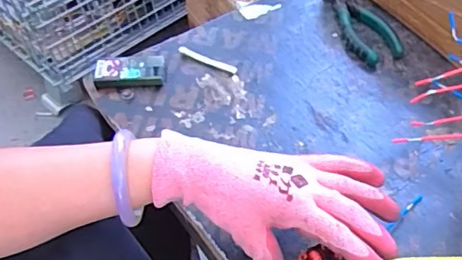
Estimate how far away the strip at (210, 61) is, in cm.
54.2
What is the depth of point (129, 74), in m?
0.512
